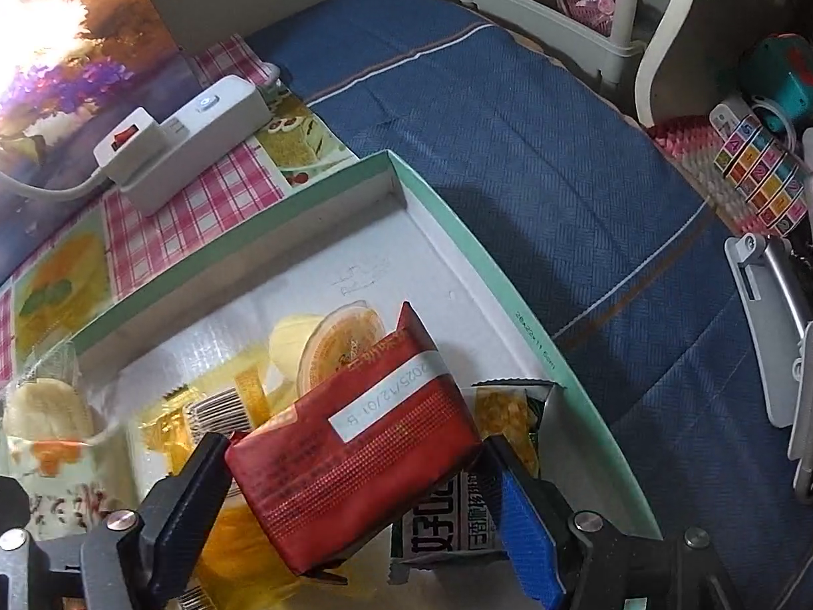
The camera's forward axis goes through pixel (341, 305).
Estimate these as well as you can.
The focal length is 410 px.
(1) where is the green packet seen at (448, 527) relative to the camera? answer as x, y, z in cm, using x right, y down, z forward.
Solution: (3.3, 6.8, 12.5)
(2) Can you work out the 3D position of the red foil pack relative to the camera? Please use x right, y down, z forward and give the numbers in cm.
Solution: (-0.1, 3.4, 9.9)
